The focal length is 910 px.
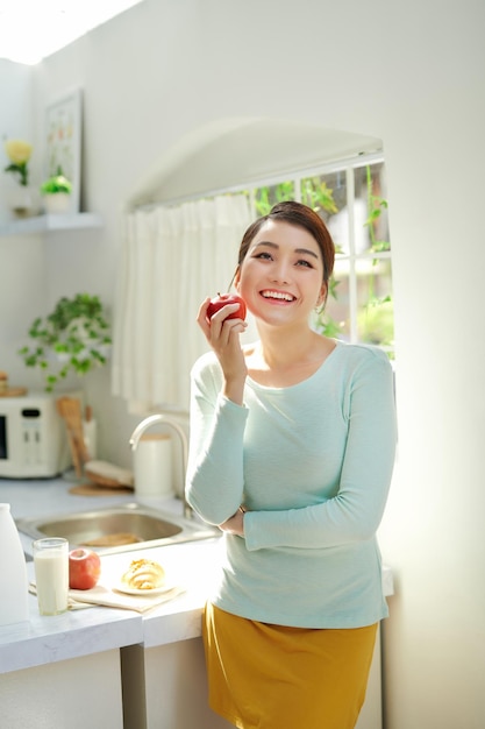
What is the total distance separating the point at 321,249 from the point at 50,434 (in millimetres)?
2120

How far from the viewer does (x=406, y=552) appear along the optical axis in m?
2.21

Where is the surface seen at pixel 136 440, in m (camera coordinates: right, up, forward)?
(-0.30, -0.22, 2.57)

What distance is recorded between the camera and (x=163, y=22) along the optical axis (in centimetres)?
307

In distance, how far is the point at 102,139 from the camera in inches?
139

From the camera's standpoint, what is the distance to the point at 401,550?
7.28 ft

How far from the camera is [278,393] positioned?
1833mm

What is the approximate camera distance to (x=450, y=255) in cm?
202

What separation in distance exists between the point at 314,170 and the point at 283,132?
0.23 metres

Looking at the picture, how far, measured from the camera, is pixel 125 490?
3.39 m

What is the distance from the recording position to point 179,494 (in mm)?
3215

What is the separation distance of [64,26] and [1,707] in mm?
2197

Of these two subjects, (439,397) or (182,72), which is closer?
(439,397)

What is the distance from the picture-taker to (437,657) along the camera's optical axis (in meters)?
2.13

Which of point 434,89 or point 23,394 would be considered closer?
point 434,89

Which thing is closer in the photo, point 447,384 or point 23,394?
point 447,384

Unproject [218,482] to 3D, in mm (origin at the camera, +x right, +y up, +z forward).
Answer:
(-47, -230, 1763)

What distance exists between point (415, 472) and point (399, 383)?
0.21 metres

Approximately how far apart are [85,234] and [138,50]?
0.83 metres

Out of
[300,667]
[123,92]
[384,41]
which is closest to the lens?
[300,667]

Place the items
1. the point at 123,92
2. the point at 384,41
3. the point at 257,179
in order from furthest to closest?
the point at 123,92 > the point at 257,179 > the point at 384,41

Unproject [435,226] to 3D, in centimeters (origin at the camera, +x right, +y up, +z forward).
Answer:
(44, 31, 205)

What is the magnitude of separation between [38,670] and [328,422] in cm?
78
